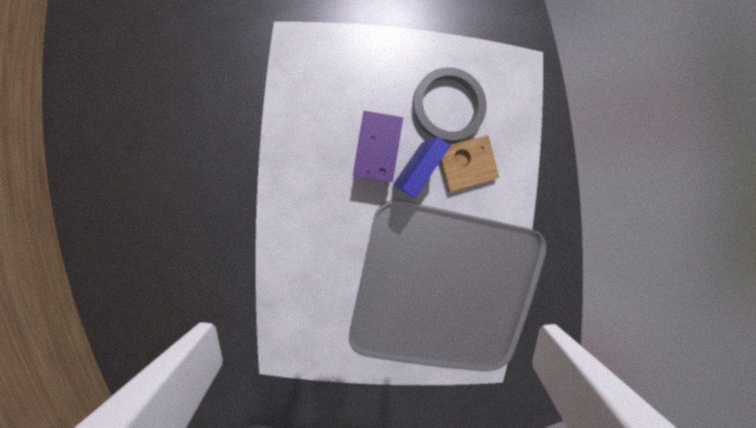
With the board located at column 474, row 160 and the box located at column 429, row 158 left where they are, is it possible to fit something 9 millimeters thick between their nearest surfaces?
No
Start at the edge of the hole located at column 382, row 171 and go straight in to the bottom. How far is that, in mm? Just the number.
6
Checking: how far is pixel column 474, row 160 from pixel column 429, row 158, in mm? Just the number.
119
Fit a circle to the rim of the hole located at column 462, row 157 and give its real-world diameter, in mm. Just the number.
24
